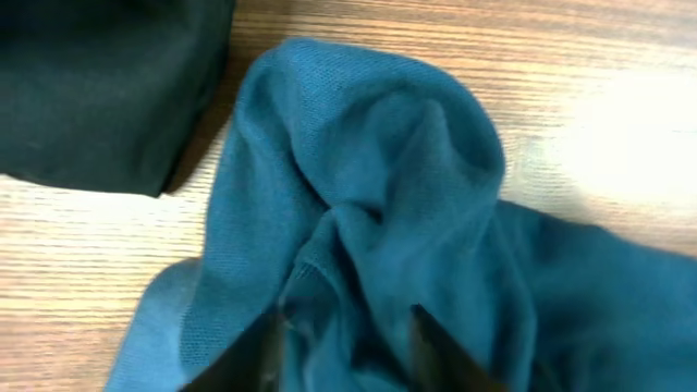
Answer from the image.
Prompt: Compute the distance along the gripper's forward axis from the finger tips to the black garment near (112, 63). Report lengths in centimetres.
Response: 2.9

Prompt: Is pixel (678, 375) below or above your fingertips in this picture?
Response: below

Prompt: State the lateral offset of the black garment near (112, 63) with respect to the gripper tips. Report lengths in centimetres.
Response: left 6.3

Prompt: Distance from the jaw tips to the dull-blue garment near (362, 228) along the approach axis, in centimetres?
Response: 3.9

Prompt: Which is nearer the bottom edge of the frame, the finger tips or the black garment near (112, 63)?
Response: the finger tips

